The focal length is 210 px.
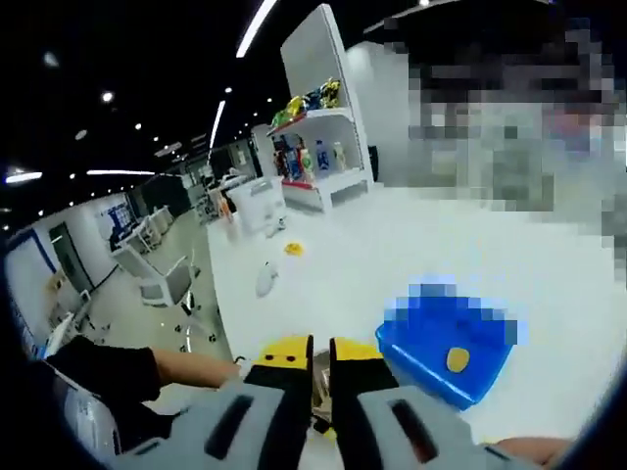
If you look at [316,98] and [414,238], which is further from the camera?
[316,98]

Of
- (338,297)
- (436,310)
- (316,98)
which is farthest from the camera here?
(316,98)

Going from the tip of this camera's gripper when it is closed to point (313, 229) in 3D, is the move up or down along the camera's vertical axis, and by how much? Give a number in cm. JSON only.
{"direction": "up", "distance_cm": 8.3}

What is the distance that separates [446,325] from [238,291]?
566mm

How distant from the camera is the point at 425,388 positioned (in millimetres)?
218

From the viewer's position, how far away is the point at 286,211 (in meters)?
1.192

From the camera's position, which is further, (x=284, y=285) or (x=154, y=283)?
(x=154, y=283)

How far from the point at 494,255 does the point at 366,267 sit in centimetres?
37.1

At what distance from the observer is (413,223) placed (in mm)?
693

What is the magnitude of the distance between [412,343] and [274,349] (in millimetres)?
307

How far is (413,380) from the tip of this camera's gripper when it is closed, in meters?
0.236

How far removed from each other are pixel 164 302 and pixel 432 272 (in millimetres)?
1528

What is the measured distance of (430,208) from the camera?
766 mm

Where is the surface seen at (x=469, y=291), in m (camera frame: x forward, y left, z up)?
(0.360, -0.321, -0.121)

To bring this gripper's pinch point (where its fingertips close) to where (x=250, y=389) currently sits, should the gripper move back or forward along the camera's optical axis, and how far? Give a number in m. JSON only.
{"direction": "back", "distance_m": 0.073}

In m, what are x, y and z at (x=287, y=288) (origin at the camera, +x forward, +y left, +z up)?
(0.551, 0.100, -0.144)

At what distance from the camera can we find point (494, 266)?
15.12 inches

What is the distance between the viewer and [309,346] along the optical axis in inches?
3.70

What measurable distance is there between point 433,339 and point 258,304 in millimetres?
431

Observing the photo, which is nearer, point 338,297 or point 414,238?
point 338,297

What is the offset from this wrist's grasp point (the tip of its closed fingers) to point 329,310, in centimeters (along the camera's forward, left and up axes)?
(31.3, -0.2, -11.2)

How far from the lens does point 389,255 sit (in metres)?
0.568

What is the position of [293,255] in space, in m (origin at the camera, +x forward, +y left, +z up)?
(0.714, 0.106, -0.066)

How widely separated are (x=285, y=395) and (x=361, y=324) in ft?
1.194

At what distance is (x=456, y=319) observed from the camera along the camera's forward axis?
294 mm

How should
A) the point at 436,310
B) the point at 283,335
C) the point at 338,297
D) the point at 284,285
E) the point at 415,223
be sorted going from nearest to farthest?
1. the point at 436,310
2. the point at 283,335
3. the point at 338,297
4. the point at 284,285
5. the point at 415,223

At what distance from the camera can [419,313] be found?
33.5 centimetres
